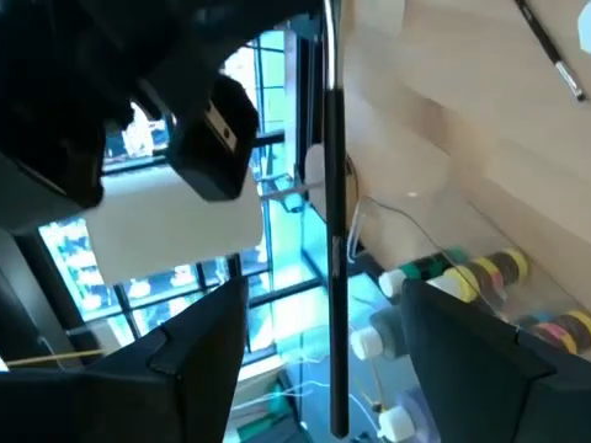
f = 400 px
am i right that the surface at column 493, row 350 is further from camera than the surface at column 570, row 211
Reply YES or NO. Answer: NO
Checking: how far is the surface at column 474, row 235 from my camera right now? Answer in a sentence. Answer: The camera depth at the surface at column 474, row 235 is 0.442 metres.
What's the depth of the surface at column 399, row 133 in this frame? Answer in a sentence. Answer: The distance from the camera to the surface at column 399, row 133 is 0.524 metres.
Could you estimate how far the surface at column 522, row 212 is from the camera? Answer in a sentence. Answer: The picture puts the surface at column 522, row 212 at a depth of 0.376 metres.
